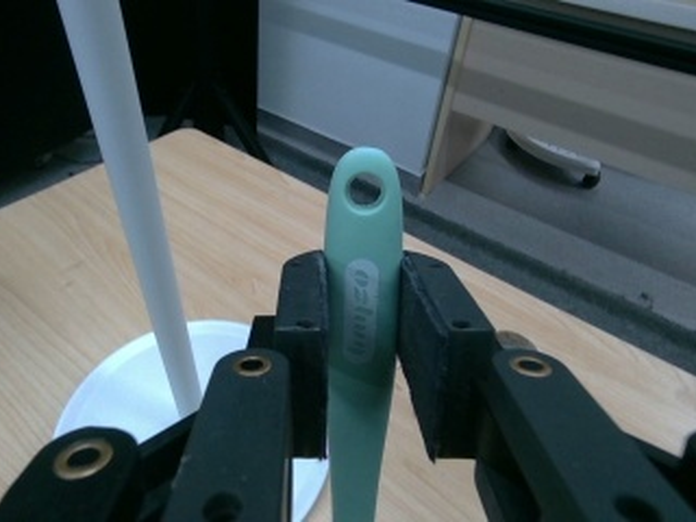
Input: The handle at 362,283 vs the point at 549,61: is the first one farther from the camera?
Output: No.
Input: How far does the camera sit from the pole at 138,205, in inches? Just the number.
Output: 8.0
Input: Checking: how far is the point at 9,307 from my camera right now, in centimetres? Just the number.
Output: 42.7
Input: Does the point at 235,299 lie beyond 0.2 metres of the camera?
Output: Yes.
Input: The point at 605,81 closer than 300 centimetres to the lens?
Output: Yes.
